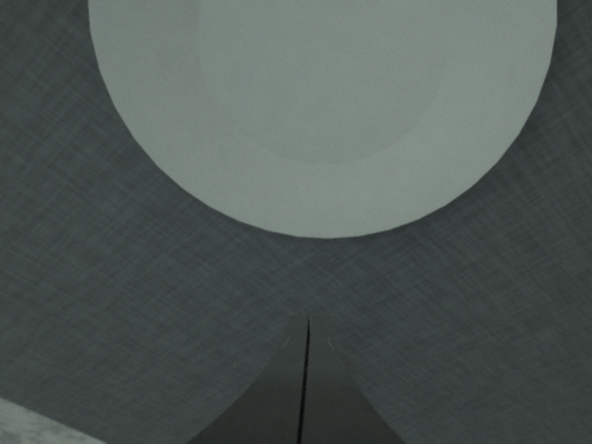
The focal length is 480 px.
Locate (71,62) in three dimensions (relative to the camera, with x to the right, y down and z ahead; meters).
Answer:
(-0.141, -0.101, 0.317)

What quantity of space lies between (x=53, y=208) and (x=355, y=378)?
0.333 m

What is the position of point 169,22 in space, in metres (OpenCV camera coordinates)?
(-0.073, -0.116, 0.287)

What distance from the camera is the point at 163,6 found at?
0.920 feet

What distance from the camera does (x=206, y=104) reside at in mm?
321

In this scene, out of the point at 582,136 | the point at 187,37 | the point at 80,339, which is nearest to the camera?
the point at 187,37

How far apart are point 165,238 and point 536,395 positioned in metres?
0.425

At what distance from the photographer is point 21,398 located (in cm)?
58.1

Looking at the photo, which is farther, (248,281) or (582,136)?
(248,281)

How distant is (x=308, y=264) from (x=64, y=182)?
199 millimetres

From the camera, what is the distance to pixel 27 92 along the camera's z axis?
333 millimetres

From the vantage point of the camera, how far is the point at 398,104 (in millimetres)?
311

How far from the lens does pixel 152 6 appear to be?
279 mm

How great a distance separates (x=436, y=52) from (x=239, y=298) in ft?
0.892

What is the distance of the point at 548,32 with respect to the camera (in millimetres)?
260

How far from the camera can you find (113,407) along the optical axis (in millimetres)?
582

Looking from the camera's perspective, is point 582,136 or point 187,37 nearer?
point 187,37

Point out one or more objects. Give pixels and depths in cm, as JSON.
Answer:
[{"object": "plate", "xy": [324, 101], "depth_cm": 31.4}]
